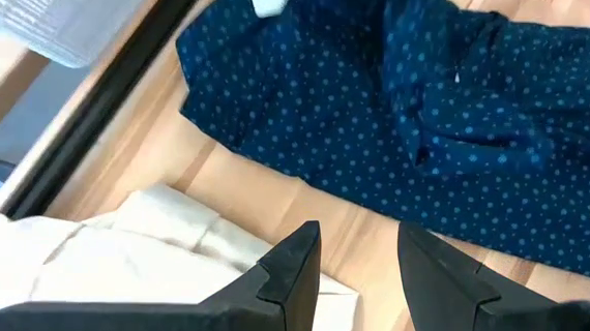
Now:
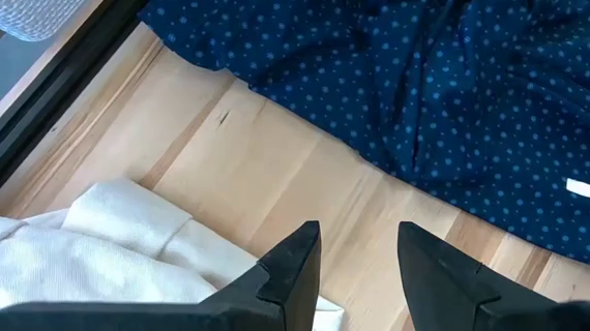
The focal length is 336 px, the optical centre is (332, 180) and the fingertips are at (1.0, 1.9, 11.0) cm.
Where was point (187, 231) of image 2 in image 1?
[218, 227]
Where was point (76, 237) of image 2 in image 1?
[125, 235]
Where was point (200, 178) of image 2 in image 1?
[225, 181]
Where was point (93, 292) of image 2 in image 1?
[140, 281]
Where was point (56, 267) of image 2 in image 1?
[111, 261]
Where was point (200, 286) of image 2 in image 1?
[231, 273]
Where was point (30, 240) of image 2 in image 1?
[89, 238]
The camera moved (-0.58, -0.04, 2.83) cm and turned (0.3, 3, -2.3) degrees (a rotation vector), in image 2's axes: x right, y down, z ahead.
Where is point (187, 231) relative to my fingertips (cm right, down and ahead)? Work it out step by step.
Match in image 1: (218, 227)
Lens distortion: small
With the camera's turn undone = (218, 227) rotated by (-0.3, -3, 2.3) degrees = (196, 225)
Shift in x = 196 - 187 = 9 px, too small to triangulate
Estimated depth ≈ 24.0 cm
Right of the camera = (x - centre x) × depth / focal length = (187 - 332) × 24.0 / 336 = -10.4 cm
Down from the camera = (y - centre y) × depth / focal length = (231 - 180) × 24.0 / 336 = 3.6 cm
From the fingertips = (right, down, depth) - fingertips = (-10.4, 3.6, 24.0) - (1.0, 1.9, 11.0) = (-11.4, 1.7, 13.0) cm
Between the fingers? no
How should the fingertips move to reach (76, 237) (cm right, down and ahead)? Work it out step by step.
Match in image 1: (125, 235)
Lens distortion: small
With the camera's turn undone = (125, 235) rotated by (-0.3, -3, 2.3) degrees = (98, 230)
Shift in x = 98 - 76 = 22 px
Pixels from centre = 98 - 332 = -234 px
Depth = (focal length × move right - pixels from centre × move ahead) / shift = (336 × (-0.58) - (-234) × 2.83) / 22 = (-194.88 - (-662.22)) / 22 = 467.34 / 22 = 21.2 cm
Right of the camera ≈ -16.4 cm
Down from the camera ≈ 3.6 cm
From the fingertips = (right, down, depth) - fingertips = (-16.4, 3.6, 21.2) - (1.0, 1.9, 11.0) = (-17.4, 1.7, 10.2) cm
Between the fingers? no
